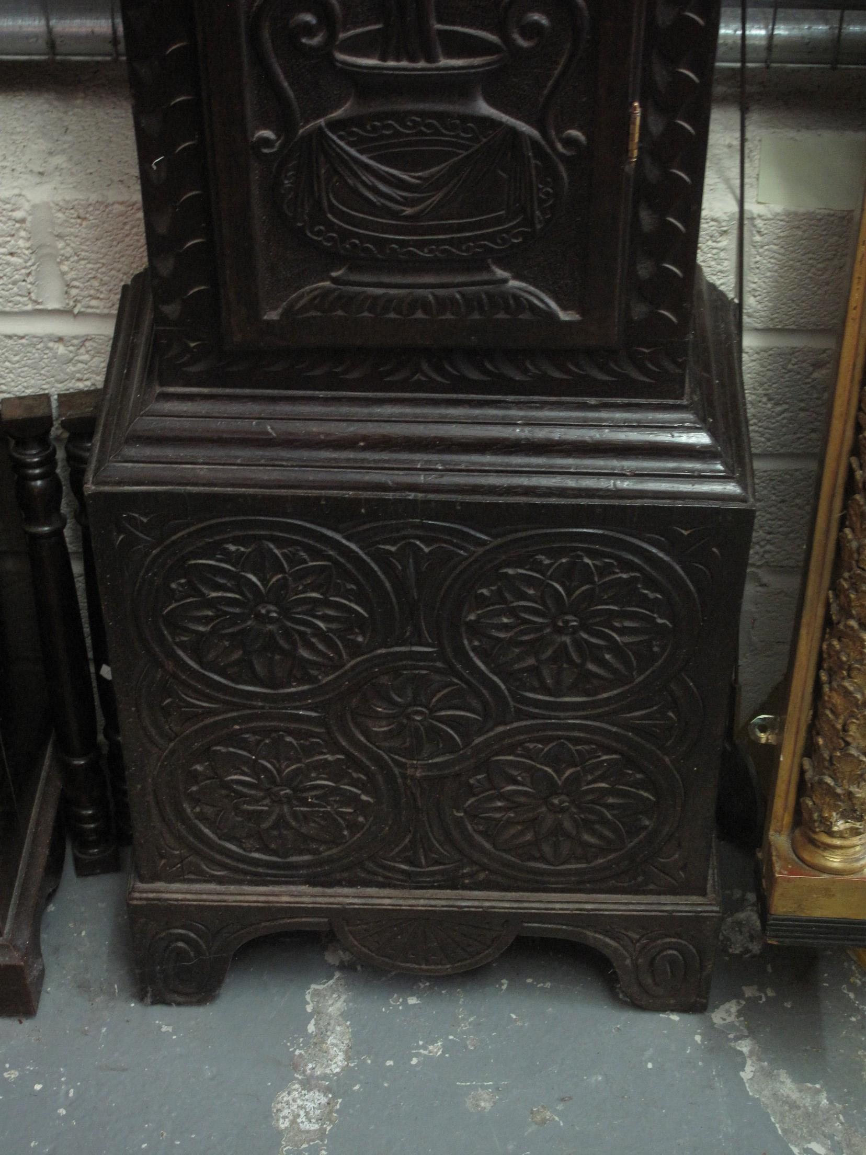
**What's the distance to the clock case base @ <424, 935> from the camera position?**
5.8 feet.

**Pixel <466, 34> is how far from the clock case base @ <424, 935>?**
2.6 feet.

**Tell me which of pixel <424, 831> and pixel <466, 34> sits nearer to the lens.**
Pixel <466, 34>.

